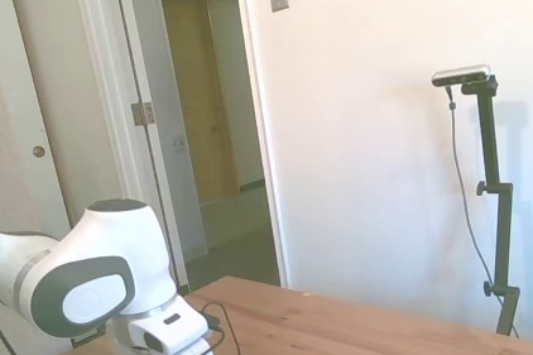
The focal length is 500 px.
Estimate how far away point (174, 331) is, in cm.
59.9
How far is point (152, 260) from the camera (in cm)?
59.6
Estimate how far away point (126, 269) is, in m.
0.562
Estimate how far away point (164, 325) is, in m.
0.607
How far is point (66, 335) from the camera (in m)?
0.532
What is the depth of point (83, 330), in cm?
53.6
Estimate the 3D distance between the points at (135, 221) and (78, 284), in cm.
9.7
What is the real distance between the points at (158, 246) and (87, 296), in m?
0.103
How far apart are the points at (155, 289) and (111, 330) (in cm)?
14.7
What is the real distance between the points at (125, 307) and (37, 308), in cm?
9.1
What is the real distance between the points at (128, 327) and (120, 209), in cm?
15.0
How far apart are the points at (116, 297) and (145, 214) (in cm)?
10.3
